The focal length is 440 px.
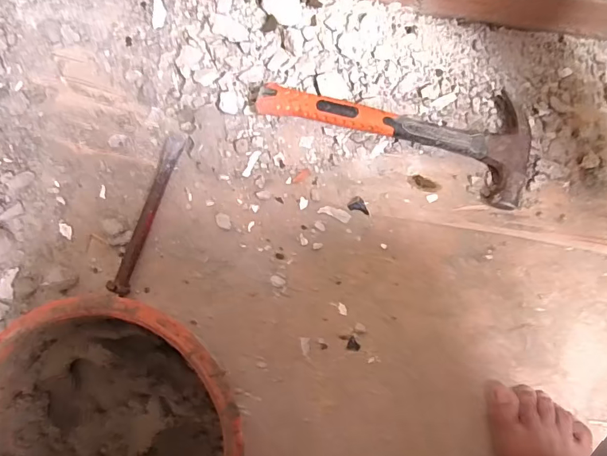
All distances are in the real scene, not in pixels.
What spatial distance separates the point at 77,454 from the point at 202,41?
0.478m

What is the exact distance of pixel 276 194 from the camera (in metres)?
0.541

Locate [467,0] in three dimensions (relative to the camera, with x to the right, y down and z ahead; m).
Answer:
(0.192, -0.265, 0.519)

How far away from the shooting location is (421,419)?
48.9 cm

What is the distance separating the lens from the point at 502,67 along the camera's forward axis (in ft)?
1.751

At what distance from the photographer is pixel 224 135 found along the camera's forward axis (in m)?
0.548

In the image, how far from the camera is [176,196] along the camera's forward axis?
0.551 meters

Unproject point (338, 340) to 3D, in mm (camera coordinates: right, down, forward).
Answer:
(40, 129, 510)

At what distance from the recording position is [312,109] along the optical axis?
51.3 centimetres

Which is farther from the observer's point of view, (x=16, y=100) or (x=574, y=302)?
(x=16, y=100)

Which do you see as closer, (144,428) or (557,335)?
(144,428)

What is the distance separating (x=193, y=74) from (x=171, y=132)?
0.079 meters

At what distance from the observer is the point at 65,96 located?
58.7 cm

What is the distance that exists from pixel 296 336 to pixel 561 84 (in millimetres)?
430

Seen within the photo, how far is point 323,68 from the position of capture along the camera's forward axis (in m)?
0.545

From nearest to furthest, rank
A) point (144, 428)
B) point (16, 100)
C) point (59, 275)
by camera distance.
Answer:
1. point (144, 428)
2. point (59, 275)
3. point (16, 100)

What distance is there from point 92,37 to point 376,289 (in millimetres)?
493

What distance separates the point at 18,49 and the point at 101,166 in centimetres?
21.0

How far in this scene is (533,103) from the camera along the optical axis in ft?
1.712

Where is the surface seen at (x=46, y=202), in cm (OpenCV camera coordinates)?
(-33.0, -3.3, 57.2)

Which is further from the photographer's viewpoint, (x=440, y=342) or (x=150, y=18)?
(x=150, y=18)

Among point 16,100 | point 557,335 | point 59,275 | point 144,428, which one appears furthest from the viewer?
point 16,100

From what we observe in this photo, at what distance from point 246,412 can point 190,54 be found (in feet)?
1.450
